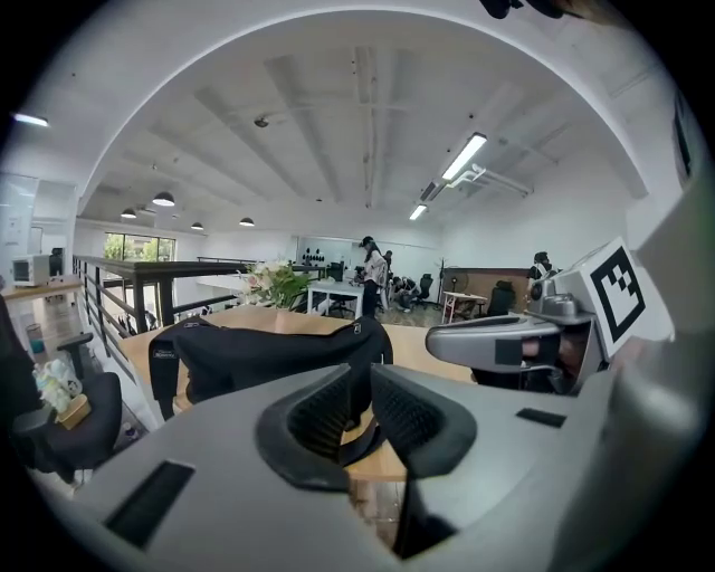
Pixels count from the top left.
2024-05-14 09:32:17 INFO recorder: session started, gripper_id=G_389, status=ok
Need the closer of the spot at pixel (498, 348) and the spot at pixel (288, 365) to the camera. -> The spot at pixel (498, 348)
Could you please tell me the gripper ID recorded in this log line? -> The gripper ID is G_389.
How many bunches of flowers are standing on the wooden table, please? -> Just one.
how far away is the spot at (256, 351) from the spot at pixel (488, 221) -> 468 cm
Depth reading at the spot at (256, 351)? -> 25 cm
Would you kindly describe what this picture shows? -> A fisheye view past a gripper's dark jaws shows a black fabric item on a wooden table in a bright, white-walled workspace with people, desks and chairs in the background.
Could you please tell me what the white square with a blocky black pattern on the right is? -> It is a printed fiducial marker, similar to an AR tag.
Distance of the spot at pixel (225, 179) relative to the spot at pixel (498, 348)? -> 628 cm
